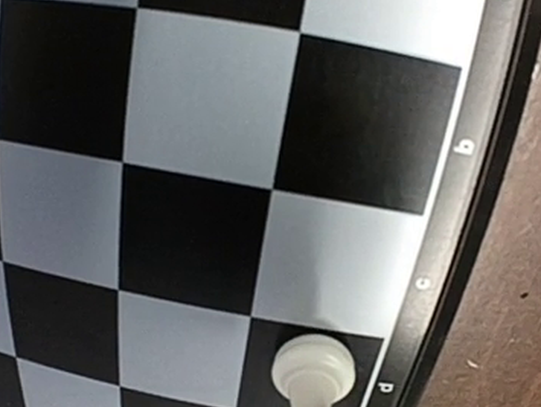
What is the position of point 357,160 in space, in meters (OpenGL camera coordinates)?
(0.017, 0.008, -0.098)

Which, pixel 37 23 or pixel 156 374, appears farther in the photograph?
pixel 156 374

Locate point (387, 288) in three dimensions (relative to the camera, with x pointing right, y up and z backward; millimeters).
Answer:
(25, -19, -109)

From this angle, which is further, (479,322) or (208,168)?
(479,322)

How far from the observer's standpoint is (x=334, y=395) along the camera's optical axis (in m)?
0.106

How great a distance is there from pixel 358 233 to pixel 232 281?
0.029 metres

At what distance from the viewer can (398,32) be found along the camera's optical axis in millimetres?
88

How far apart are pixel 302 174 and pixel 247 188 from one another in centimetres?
1.1

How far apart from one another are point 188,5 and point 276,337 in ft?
0.245

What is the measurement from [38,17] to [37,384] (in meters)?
0.100

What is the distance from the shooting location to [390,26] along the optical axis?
0.088m

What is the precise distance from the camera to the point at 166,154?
0.332 feet

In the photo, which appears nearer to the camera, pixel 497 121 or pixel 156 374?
pixel 497 121

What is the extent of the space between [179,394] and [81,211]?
0.177 ft

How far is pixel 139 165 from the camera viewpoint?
103mm

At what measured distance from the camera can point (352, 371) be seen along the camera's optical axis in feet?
0.369

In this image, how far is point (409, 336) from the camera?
0.114m

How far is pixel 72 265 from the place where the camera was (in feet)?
0.373

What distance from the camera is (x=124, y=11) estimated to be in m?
0.091

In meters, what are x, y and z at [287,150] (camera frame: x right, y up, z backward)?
(0.003, 0.010, -0.099)

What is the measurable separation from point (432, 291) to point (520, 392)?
6.5 centimetres
